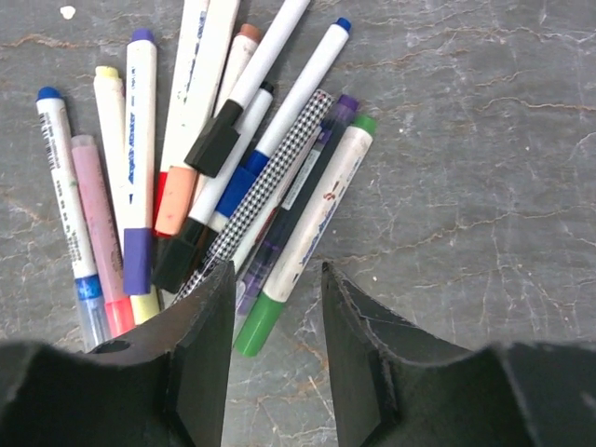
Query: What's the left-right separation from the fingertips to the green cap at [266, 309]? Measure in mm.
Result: left 6
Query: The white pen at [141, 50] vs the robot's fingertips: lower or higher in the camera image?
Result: higher
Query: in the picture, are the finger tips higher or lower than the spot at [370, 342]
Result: higher
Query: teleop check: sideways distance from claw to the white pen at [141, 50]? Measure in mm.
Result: left 63
